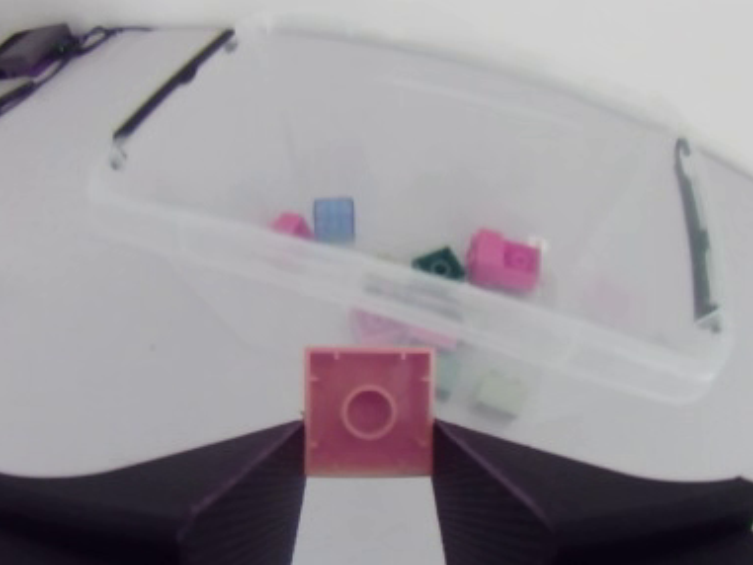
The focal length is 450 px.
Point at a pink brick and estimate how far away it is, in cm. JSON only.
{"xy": [368, 384], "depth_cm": 10.3}
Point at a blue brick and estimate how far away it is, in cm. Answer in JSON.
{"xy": [334, 208], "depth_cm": 33.8}
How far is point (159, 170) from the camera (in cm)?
41.5
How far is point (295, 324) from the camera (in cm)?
32.9
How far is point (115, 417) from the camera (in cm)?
29.2
